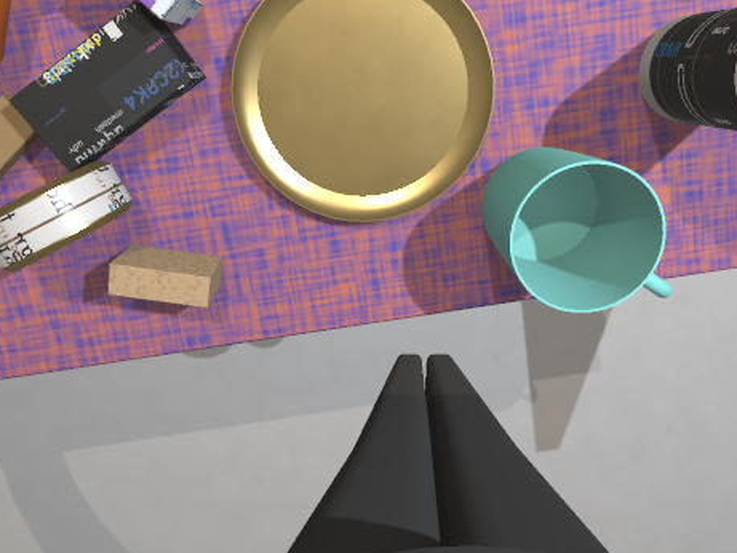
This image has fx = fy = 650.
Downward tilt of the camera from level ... 72 deg
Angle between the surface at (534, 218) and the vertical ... 90 deg
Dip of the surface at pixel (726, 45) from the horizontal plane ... 90 deg
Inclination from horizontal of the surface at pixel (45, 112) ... 0 deg
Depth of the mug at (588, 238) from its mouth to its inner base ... 8.8 cm
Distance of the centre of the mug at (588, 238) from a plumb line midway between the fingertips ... 12.6 cm
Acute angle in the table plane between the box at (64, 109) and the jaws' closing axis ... 35 deg
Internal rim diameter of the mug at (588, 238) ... 8.4 cm
